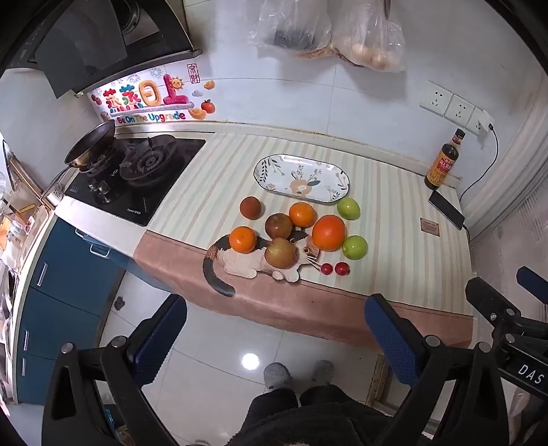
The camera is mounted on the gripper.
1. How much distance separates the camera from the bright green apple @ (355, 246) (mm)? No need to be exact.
465 millimetres.
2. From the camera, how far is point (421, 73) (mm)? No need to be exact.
381 millimetres.
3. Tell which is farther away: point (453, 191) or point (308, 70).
Point (453, 191).
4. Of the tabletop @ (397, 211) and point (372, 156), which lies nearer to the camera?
The tabletop @ (397, 211).
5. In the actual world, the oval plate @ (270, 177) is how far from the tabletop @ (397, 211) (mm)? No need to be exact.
396 millimetres.
